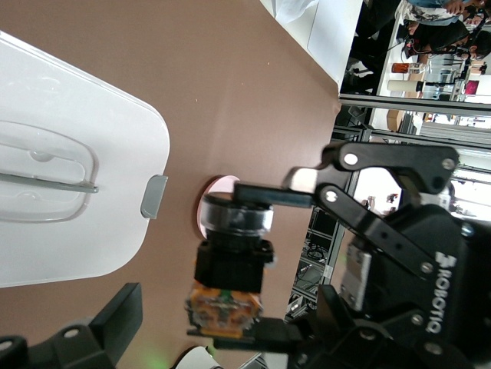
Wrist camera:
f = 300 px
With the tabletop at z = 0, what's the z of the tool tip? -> around 40.4 centimeters
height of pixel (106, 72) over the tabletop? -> around 0.0 centimeters
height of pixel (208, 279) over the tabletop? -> around 39.1 centimeters
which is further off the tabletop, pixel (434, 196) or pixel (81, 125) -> pixel (434, 196)
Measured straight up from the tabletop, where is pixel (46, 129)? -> around 14.7 centimeters
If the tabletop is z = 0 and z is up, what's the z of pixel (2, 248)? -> around 14.7 centimeters
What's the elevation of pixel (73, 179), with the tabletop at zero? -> around 14.8 centimeters
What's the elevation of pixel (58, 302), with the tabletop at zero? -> around 0.0 centimeters
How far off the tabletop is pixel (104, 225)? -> around 14.9 centimeters
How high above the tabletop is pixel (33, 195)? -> around 14.8 centimeters
